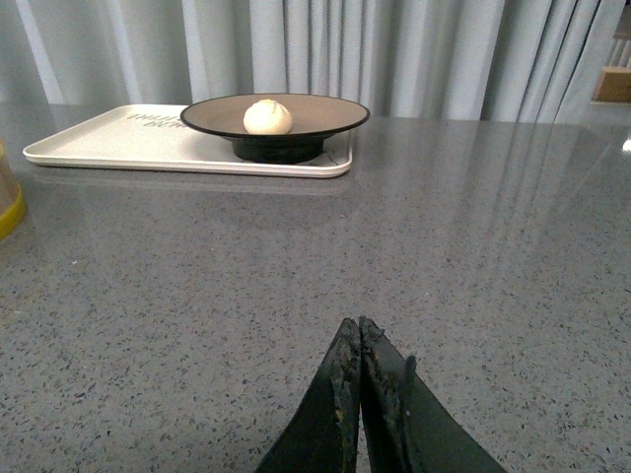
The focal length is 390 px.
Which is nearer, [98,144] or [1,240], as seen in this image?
[1,240]

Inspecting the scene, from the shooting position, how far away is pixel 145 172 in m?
0.43

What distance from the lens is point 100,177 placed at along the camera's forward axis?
419 mm

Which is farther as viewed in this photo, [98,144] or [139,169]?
[98,144]

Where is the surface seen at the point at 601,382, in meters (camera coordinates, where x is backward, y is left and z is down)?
(-0.197, -0.145, 0.072)

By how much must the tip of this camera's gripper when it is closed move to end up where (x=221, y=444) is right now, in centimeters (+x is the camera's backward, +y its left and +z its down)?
(-6.4, 4.8, 6.4)

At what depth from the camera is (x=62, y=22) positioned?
664 millimetres

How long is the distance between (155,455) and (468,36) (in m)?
0.70

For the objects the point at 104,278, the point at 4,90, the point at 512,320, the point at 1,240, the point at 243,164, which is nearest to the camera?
the point at 512,320

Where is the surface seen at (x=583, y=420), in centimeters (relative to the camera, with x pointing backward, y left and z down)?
(-17.8, -12.2, 8.2)

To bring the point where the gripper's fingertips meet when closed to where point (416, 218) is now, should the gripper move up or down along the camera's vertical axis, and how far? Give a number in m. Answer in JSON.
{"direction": "up", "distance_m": 0.043}

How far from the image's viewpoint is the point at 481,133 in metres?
0.60

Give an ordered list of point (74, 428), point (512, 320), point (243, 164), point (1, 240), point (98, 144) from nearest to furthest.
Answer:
point (74, 428), point (512, 320), point (1, 240), point (243, 164), point (98, 144)

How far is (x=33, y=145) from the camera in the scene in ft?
1.52

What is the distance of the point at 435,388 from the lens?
19.1 cm

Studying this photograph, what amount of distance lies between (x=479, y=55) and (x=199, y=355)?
2.114 ft

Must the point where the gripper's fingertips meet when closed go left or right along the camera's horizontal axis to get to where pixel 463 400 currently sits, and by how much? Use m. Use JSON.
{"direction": "right", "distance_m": 0.063}

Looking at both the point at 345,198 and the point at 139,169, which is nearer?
the point at 345,198

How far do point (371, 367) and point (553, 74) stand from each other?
0.73m

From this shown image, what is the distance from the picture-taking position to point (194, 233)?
31.9 cm

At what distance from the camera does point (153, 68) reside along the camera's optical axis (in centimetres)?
68.8

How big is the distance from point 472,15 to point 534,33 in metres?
0.10

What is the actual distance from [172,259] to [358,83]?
1.661 ft

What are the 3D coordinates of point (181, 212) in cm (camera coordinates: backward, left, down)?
(-35.1, 12.0, -2.6)

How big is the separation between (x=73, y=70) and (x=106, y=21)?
4.50 inches

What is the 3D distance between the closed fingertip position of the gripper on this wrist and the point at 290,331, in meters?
0.13

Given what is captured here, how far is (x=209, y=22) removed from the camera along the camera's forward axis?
0.63 m
